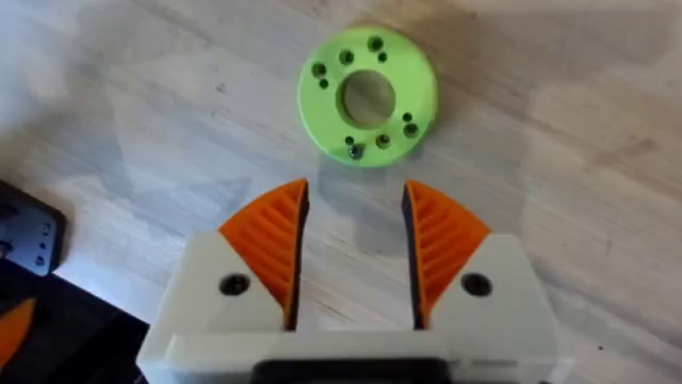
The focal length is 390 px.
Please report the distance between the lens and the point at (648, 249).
About 10.1 in.
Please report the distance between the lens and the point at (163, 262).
About 13.1 in.
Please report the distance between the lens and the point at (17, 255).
About 13.3 in.
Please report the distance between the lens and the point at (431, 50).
About 9.6 in.
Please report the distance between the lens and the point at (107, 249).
About 13.4 in.
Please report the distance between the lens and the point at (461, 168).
About 10.3 in.
